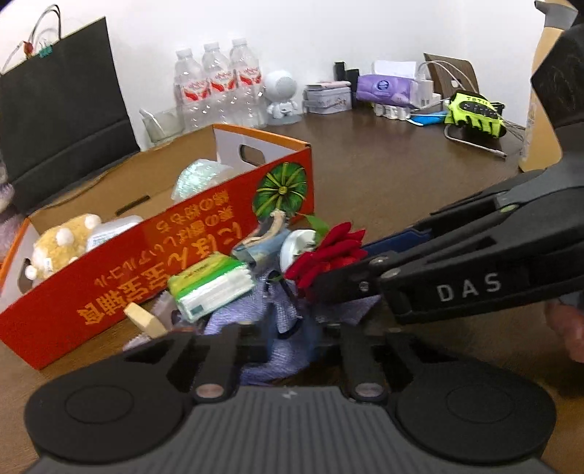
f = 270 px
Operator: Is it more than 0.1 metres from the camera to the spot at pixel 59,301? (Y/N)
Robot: Y
